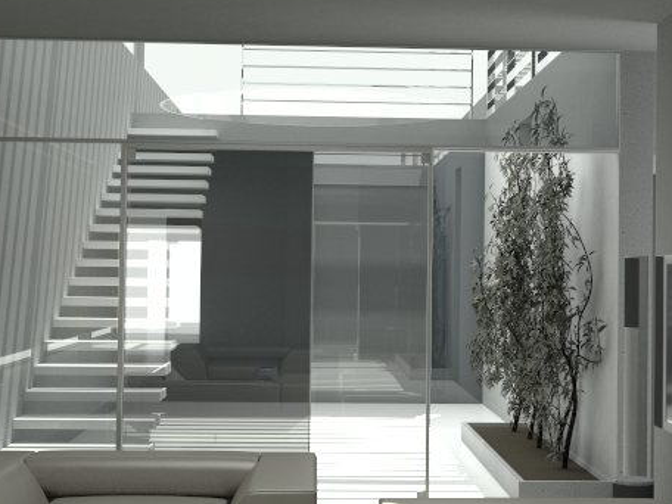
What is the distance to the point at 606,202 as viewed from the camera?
795 cm

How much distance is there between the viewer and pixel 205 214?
7.54 meters

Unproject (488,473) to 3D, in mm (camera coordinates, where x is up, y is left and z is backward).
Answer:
(-1523, -1049, -8959)

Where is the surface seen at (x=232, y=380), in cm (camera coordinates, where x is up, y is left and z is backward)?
(-74, 59, -753)

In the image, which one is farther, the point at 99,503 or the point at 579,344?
the point at 579,344

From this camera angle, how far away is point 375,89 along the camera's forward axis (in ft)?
25.0

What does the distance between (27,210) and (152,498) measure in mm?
2665

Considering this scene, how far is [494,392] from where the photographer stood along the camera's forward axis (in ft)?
42.0

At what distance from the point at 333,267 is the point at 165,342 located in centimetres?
105

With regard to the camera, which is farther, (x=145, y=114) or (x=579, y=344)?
(x=579, y=344)

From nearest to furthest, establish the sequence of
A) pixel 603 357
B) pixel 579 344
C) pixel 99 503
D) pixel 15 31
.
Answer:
1. pixel 99 503
2. pixel 15 31
3. pixel 603 357
4. pixel 579 344

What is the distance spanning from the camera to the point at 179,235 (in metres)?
7.53

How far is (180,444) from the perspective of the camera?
752 cm

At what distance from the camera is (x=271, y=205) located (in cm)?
755

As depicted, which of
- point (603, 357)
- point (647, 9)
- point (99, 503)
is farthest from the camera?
point (603, 357)

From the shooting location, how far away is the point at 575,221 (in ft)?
29.2

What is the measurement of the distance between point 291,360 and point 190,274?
0.76 meters

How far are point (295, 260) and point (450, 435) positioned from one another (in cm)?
400

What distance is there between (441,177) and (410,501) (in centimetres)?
936

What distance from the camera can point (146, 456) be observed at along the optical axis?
560cm

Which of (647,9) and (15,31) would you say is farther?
(15,31)

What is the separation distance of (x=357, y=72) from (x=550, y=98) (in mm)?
1142

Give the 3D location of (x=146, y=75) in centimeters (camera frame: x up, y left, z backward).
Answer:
(102, 109, -758)
